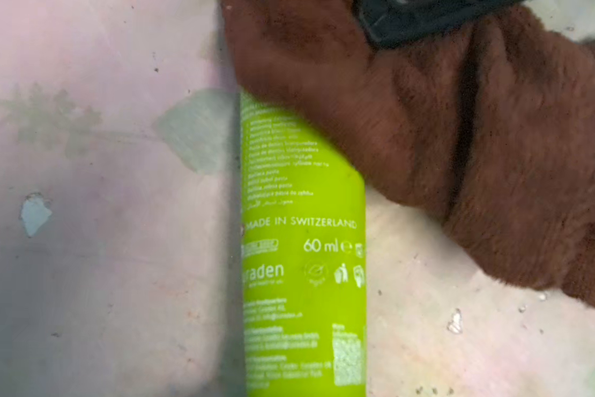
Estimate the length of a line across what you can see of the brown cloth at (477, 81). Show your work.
Actual size ≈ 6.3 cm
Edges: (389, 198), (530, 12)
Apparent size = √((530 − 389)² + (198 − 12)²) = 233 px
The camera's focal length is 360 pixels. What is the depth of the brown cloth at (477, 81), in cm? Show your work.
Depth = focal length × actual size / apparent size = 360 × 6.3 / 233 = 9.7 cm
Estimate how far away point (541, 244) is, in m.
0.093
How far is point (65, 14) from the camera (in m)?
0.130
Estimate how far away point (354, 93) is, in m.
0.092
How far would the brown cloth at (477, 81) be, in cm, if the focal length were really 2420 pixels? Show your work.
Depth = focal length × actual size / apparent size = 2420 × 6.3 / 233 = 65.4 cm
